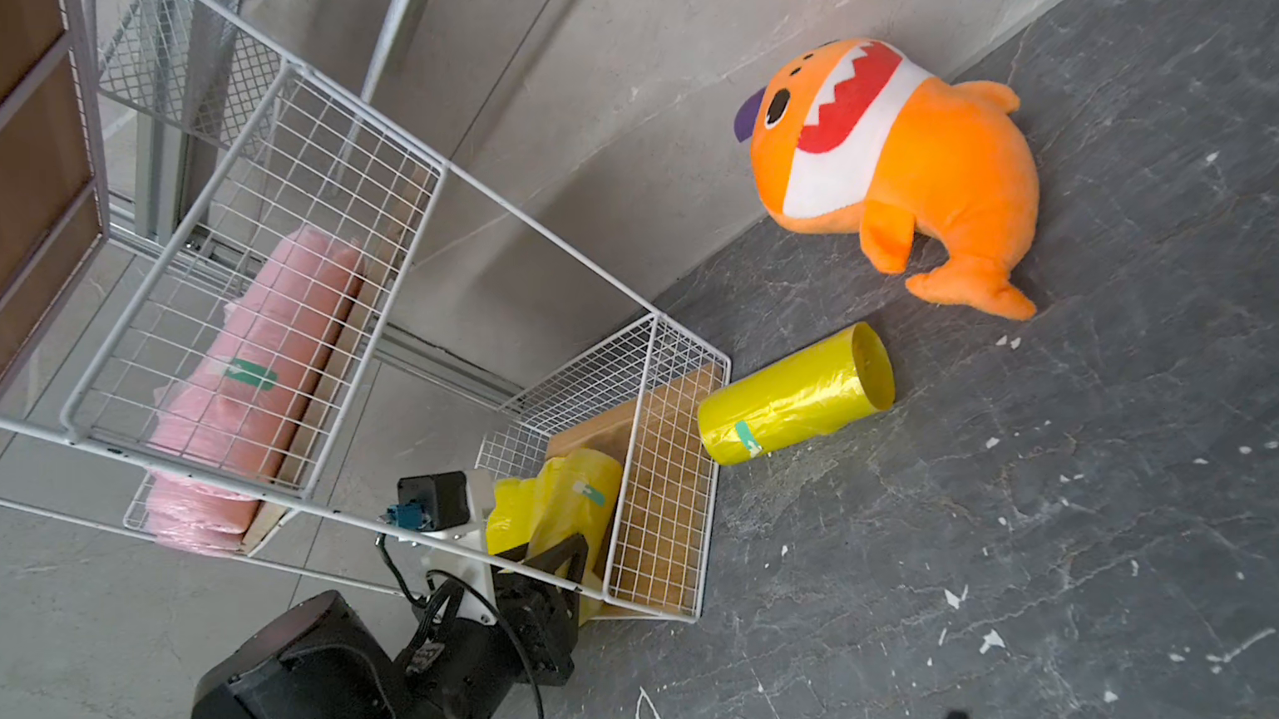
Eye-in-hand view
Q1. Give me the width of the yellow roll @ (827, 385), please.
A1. 4.8 centimetres

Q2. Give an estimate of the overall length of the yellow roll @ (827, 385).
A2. 13.2 centimetres

